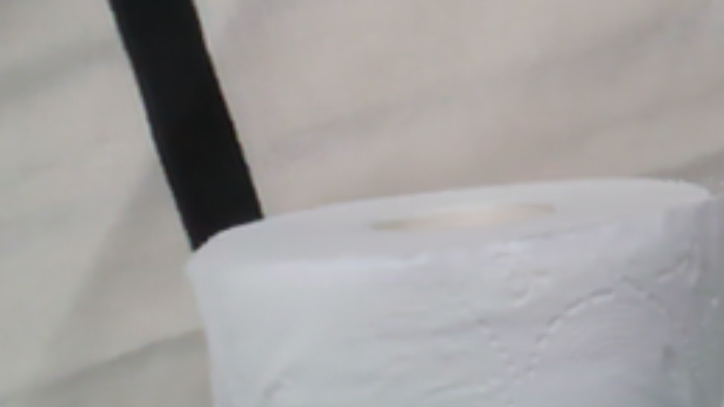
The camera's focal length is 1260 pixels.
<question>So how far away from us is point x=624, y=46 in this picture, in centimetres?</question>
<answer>It's 34 cm away.</answer>
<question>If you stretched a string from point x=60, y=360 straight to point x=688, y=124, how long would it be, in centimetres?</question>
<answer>About 18 cm, straight-line.</answer>
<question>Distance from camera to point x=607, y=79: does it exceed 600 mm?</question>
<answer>No</answer>
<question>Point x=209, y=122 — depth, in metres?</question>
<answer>Close to 0.35 m.</answer>
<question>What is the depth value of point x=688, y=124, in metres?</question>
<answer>Its depth is about 0.34 m.</answer>
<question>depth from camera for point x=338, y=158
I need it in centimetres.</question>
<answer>Roughly 35 cm from the viewpoint.</answer>
